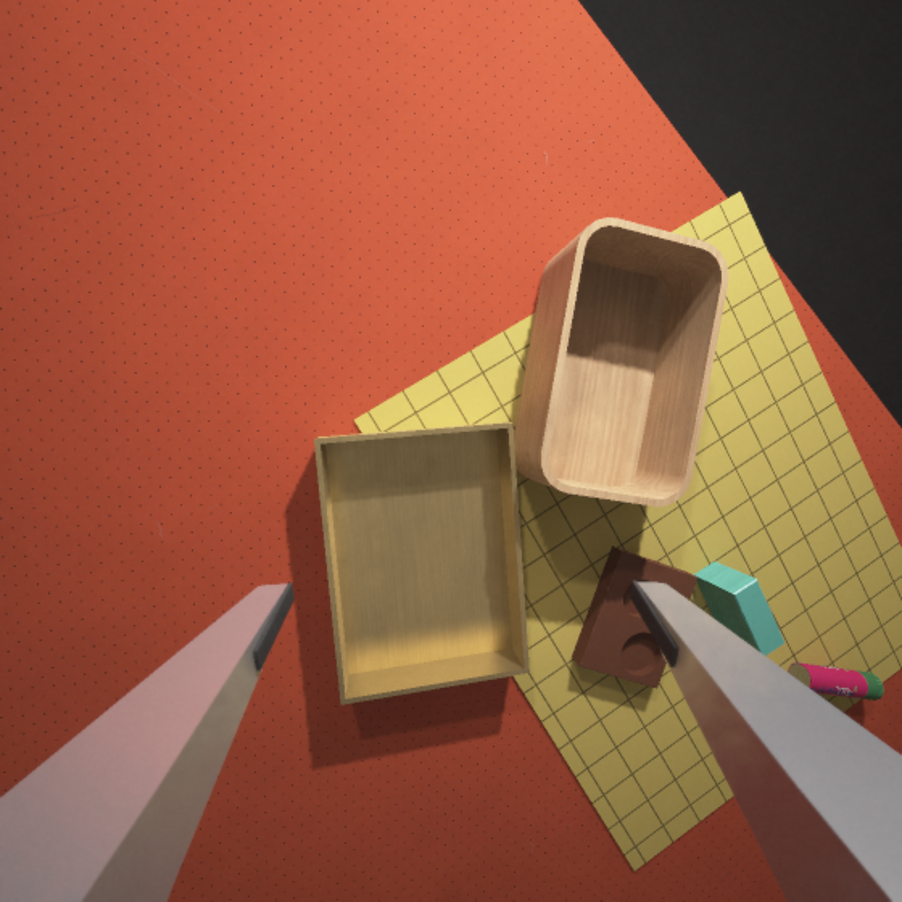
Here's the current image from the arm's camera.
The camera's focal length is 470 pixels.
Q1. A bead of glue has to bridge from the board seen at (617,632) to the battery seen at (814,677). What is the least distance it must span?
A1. 0.12 m.

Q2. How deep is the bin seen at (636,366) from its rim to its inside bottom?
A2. 0.05 m.

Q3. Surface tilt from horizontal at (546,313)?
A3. 90 degrees.

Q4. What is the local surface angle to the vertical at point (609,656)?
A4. 90 degrees.

